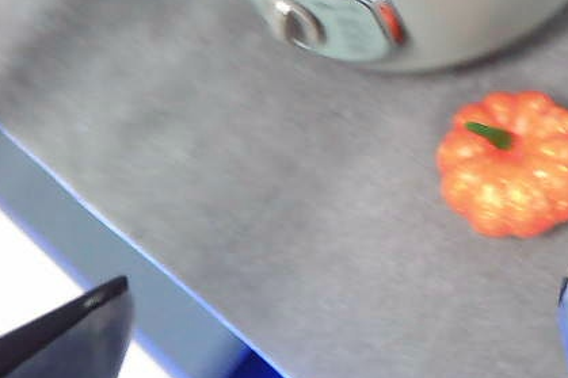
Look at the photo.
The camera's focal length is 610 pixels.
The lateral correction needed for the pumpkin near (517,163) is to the right.
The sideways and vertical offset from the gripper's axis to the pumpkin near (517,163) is 3.4in to the right and 1.4in down.
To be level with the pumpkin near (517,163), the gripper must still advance 7.1in.
